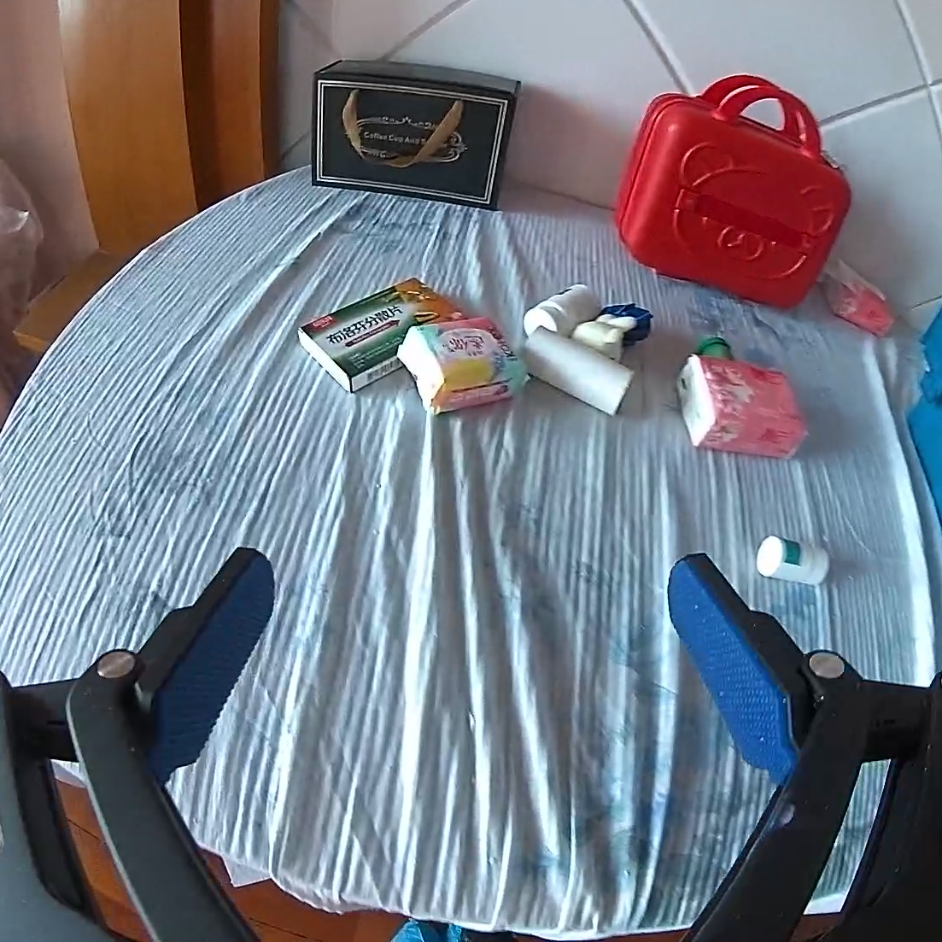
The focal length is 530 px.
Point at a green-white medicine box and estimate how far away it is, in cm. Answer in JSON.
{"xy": [354, 344], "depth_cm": 46.5}
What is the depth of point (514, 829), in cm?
23.8
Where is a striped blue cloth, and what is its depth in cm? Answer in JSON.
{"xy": [453, 558], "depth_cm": 36.1}
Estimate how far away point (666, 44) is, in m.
0.584
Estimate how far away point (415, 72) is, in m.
0.628
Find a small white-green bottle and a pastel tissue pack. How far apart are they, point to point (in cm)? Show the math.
Small white-green bottle: at (794, 561), depth ≈ 35.3 cm
Pastel tissue pack: at (469, 361), depth ≈ 42.9 cm
Difference across the image ≈ 31.0 cm
Depth difference = 42.9 - 35.3 = 7.6 cm
Total distance = √(difference across the image² + depth difference²) = √(31.0² + 7.6²) = 31.9 cm
